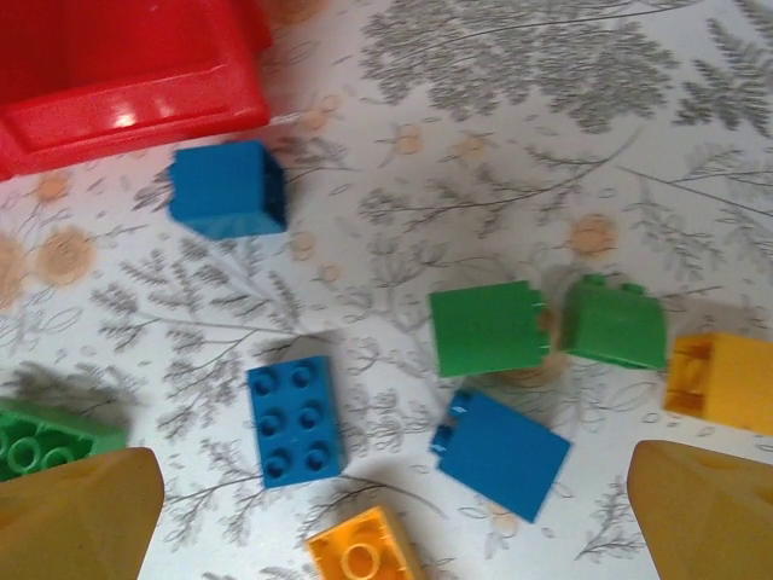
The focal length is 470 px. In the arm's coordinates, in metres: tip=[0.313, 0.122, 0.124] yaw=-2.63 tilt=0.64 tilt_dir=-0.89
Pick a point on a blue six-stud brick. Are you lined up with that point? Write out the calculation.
Blue six-stud brick: at (296, 419)
Where the gripper would land if lowered vertically: (424, 421)
Gap right in the image: about -0.049 m
Gap up in the image: about 0.003 m
Image right, in the arm's axes = (cos(yaw), sin(yaw)) = (cos(-2.63), sin(-2.63)) = (-0.872, -0.490)
Image up, in the arm's axes = (-sin(yaw), cos(yaw)) = (0.490, -0.872)
Move = gap right * image right + gap up * image up = -0.049 * (-0.872, -0.490) + 0.003 * (0.490, -0.872) = (0.044, 0.021) m
Goal = tip + move = (0.313, 0.122) + (0.044, 0.021) = (0.357, 0.143) m
Length of the move = sqrt(0.044^2 + 0.021^2) = 0.049 m
Lined up (within 0.02 m)? 0.049 >= 0.02, so no
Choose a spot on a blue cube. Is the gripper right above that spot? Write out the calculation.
Blue cube: at (226, 187)
Where the gripper would land if lowered vertically: (424, 421)
Gap right in the image: about -0.076 m
Gap up in the image: about 0.095 m
Image right, in the arm's axes = (cos(yaw), sin(yaw)) = (cos(-2.63), sin(-2.63)) = (-0.872, -0.490)
Image up, in the arm's axes = (-sin(yaw), cos(yaw)) = (0.490, -0.872)
Move = gap right * image right + gap up * image up = -0.076 * (-0.872, -0.490) + 0.095 * (0.490, -0.872) = (0.113, -0.046) m
Goal = tip + move = (0.313, 0.122) + (0.113, -0.046) = (0.426, 0.076) m
Length of the move = sqrt(0.113^2 + (-0.046)^2) = 0.122 m
Lined up (within 0.02 m)? 0.122 >= 0.02, so no
